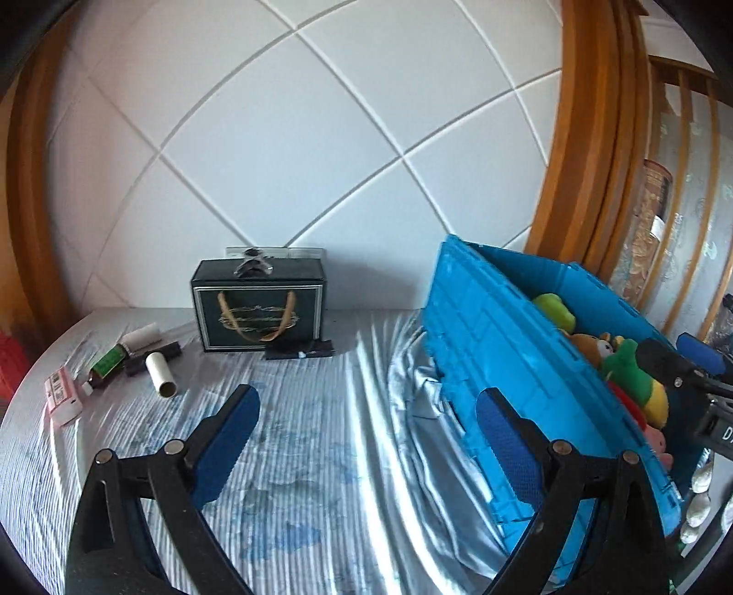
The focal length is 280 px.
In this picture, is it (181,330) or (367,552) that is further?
(181,330)

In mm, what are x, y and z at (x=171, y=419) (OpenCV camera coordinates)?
(-346, 196, 388)

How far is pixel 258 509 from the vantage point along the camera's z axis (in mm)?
305

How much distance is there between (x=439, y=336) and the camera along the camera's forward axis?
19.36 inches

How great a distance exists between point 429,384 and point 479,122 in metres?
0.648

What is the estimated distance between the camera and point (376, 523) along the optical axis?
1.020 feet

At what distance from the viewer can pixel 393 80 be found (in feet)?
1.567

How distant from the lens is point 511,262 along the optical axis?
544 mm

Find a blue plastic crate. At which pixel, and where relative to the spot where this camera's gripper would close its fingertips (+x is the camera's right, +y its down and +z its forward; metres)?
(500, 339), offset (0.166, 0.001, 0.188)

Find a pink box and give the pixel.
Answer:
(62, 394)

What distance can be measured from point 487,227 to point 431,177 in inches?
9.25

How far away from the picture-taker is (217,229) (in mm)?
587

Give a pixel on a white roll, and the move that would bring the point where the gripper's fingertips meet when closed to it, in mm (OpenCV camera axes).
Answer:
[161,373], offset (-386, 85, 291)

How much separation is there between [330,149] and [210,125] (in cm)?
28.2

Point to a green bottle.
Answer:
(108,362)

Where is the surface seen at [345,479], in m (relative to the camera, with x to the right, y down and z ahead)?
(-0.030, 0.258, 0.374)

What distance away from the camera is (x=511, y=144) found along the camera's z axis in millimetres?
603

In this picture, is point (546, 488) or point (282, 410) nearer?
point (546, 488)

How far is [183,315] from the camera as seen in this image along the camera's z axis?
2.089 ft

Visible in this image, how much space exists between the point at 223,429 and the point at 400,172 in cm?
65.8

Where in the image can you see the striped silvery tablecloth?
(298,458)

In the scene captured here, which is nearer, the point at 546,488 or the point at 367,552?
the point at 546,488
